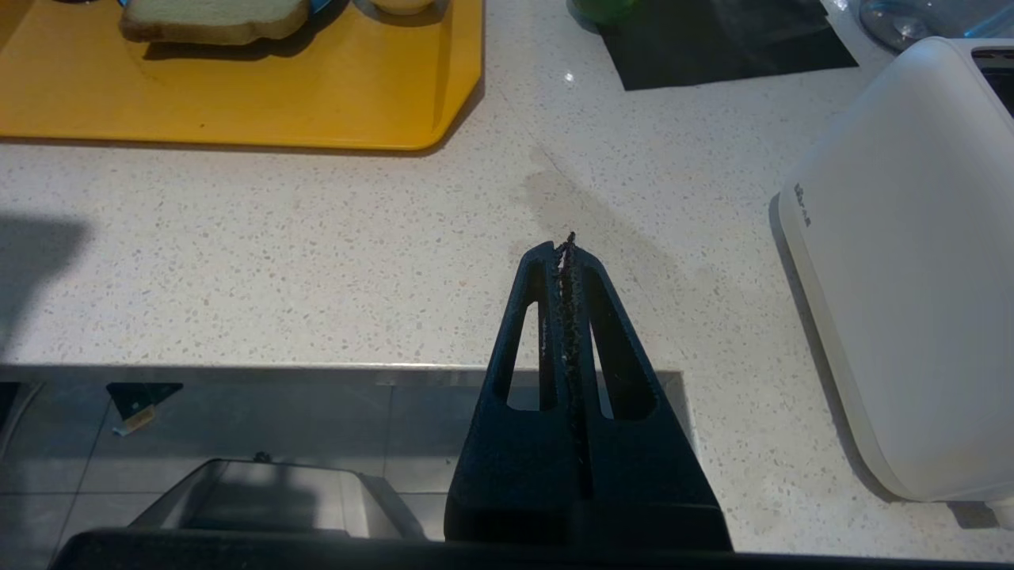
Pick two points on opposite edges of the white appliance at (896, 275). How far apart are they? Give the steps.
Physical size ≈ 24.3 cm
Endpoints: (896, 59), (896, 493)
Apparent size = 493 − 59 = 434 px
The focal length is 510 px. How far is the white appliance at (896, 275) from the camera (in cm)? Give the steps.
Depth = focal length × physical size / apparent size = 510 × 24.3 / 434 = 28.6 cm
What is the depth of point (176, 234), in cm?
35.7
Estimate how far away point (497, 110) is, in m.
0.436
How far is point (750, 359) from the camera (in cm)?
35.0
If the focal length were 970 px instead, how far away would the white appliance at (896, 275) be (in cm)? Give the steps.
Depth = focal length × physical size / apparent size = 970 × 24.3 / 434 = 54.3 cm
